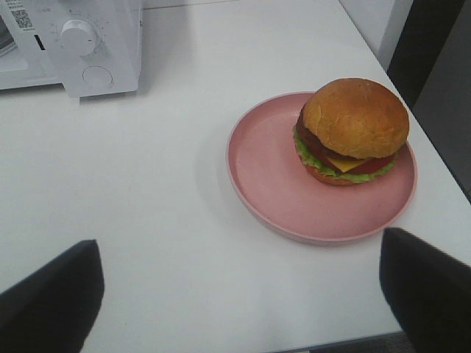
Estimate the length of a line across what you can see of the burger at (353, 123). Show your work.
True span ≈ 11.4 cm
Edges: (325, 182), (374, 82)
Span in pixels = √((374 - 325)² + (182 - 82)²) = 111 px
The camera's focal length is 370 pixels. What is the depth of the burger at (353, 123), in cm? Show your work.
Distance from the camera = focal length × true span / span in pixels = 370 × 11.4 / 111 = 38.0 cm
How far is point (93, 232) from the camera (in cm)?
38.9
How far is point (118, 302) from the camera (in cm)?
34.3
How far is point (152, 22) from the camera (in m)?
0.640
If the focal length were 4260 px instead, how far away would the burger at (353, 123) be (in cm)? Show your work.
Distance from the camera = focal length × true span / span in pixels = 4260 × 11.4 / 111 = 437.5 cm
